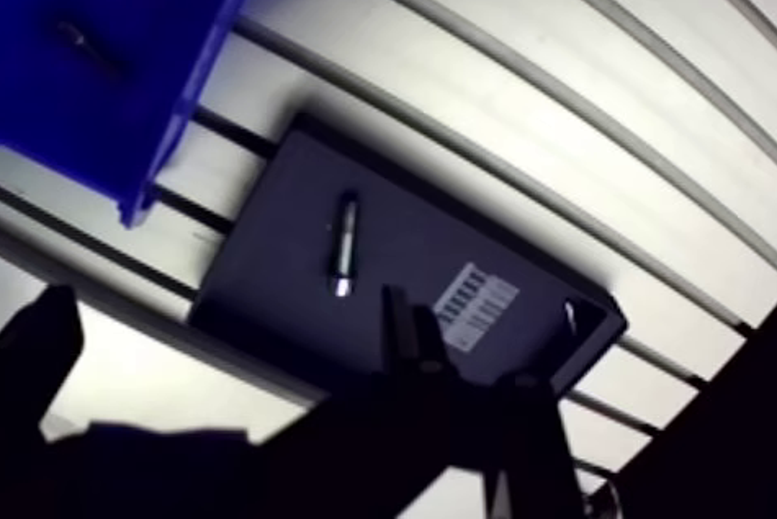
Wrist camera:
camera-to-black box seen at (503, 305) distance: 34 centimeters.
